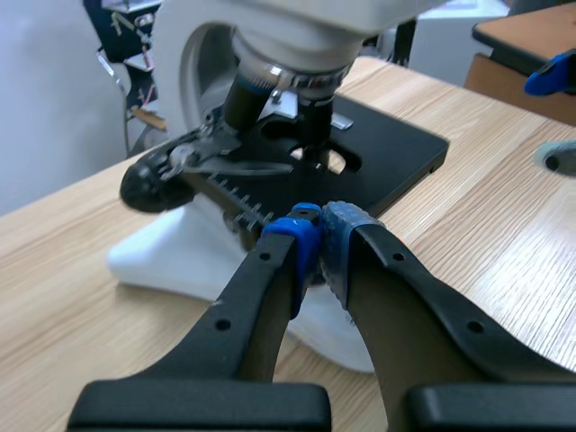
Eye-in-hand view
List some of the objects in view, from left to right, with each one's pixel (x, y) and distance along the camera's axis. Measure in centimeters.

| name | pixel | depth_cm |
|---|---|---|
| black office chair | [122, 36] | 108.6 |
| white microscope | [258, 126] | 25.0 |
| brown wooden desk | [497, 227] | 42.8 |
| brown wooden desk | [521, 44] | 86.1 |

